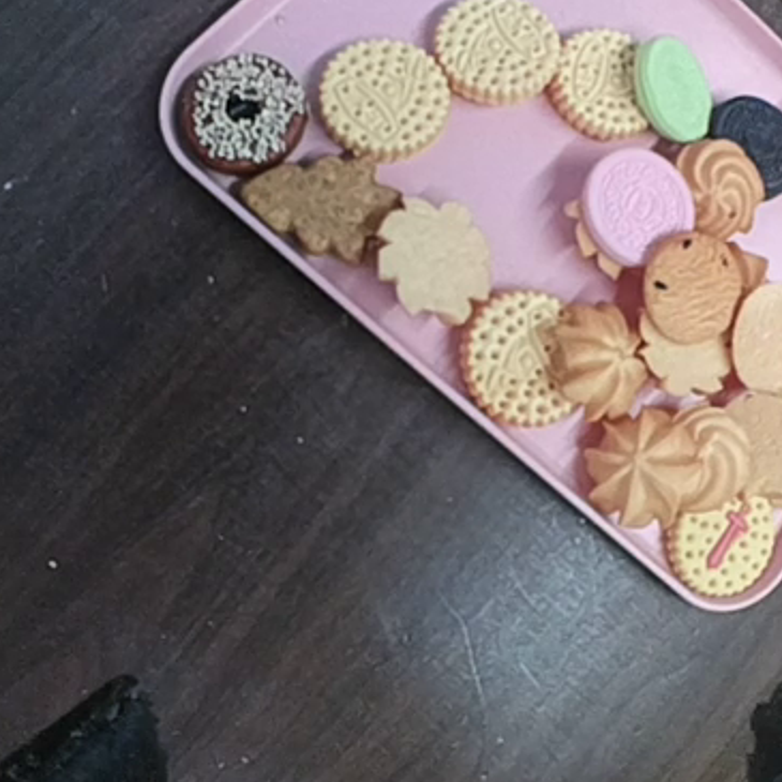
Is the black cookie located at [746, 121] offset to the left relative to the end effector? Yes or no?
No.
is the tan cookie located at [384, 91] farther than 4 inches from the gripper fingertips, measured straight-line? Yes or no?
Yes.
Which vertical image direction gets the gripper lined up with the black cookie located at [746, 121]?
Up.
